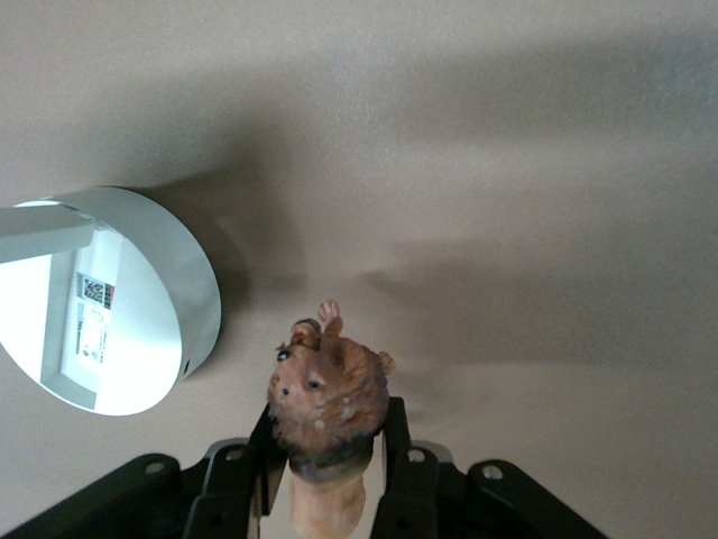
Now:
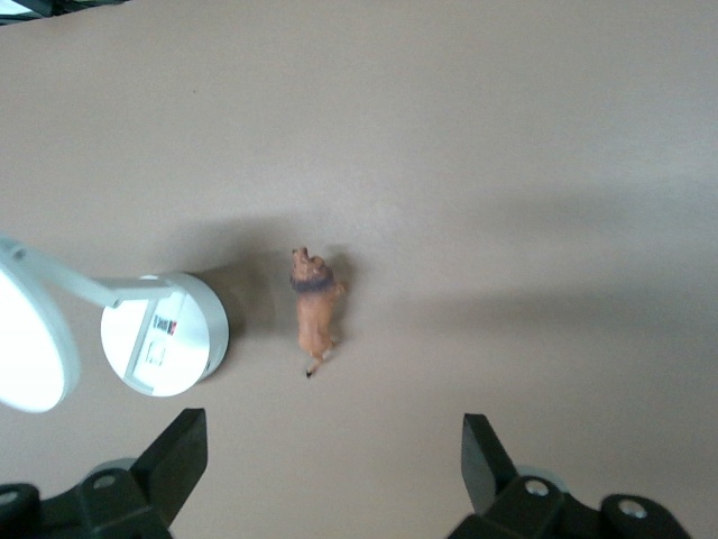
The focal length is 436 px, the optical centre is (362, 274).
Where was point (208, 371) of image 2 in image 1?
[186, 374]
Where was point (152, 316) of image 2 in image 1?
[71, 276]
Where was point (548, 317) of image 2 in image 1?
out of view
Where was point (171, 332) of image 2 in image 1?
[109, 306]
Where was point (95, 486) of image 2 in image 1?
on the gripper
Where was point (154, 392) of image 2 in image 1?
[98, 407]
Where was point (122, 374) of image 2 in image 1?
[37, 376]
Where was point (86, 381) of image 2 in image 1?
[2, 369]
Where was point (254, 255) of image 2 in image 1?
[256, 149]
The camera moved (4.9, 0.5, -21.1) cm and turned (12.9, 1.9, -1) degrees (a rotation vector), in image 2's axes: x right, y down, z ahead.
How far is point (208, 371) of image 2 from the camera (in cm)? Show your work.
Same point in image 1: (186, 374)
Lens distortion: small
Without the rotation = (186, 374) rotated by (-12.9, -1.9, 1) degrees = (151, 484)
Parallax in y = 484 - 371 = 113 px
Pixels from centre = 484 - 274 = 210 px
Depth = (focal length * move down - pixels from centre * move ahead) / parallax = (436 * 0.5 - 210 * (-21.1)) / 113 = (218 - (-4431)) / 113 = 4649 / 113 = 41.1 cm
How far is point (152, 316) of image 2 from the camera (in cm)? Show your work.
Same point in image 1: (71, 276)
Lens distortion: small
Without the rotation = (71, 276) rotated by (-12.9, -1.9, 1) degrees = (41, 372)
Parallax in x = 41 - 152 = -111 px
Pixels from centre = 41 - 362 = -321 px
Depth = (focal length * move right - pixels from centre * move ahead) / parallax = (436 * 4.9 - (-321) * (-21.1)) / (-111) = (2136.4 - 6773.1) / (-111) = -4636.7 / (-111) = 41.8 cm
